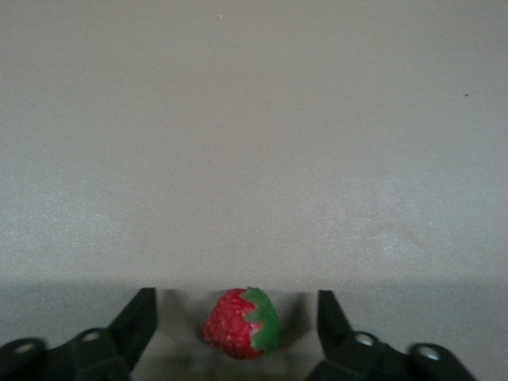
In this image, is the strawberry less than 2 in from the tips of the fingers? Yep
